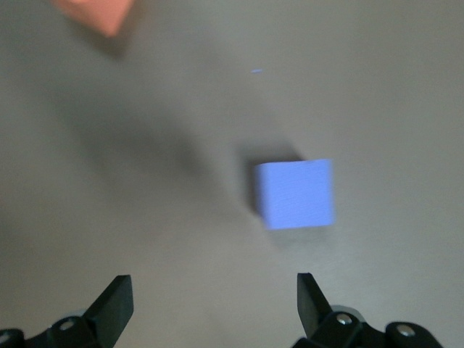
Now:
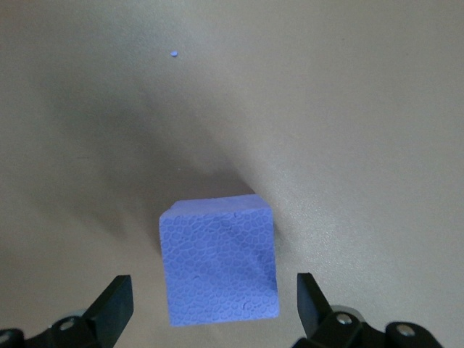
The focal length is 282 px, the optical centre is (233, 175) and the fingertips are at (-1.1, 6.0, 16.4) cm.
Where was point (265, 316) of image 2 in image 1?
[324, 223]
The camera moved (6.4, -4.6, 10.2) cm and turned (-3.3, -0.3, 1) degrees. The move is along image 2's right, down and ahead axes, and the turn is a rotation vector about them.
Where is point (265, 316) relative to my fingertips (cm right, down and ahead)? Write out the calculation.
In image 1: (324, 223)
Lens distortion: small
With the camera's turn undone = (324, 223) rotated by (3.3, 0.3, -1) degrees = (326, 205)
Parallax in y = 205 - 316 = -111 px
Pixels from centre = 205 - 175 = 30 px
Depth = (focal length * move down - pixels from centre * move ahead) / parallax = (282 * (-4.6) - 30 * 10.2) / (-111) = (-1297.2 - 306) / (-111) = -1603.2 / (-111) = 14.4 cm
Right of the camera = (x - centre x) * depth / focal length = (265 - 233) * 14.4 / 282 = 1.6 cm
Down from the camera = (y - centre y) * depth / focal length = (316 - 175) * 14.4 / 282 = 7.2 cm
Offset = (right, down, depth) - fingertips = (1.6, 7.2, 14.4) - (-1.1, 6.0, 16.4) = (2.7, 1.2, -2.0) cm
Between the fingers? maybe
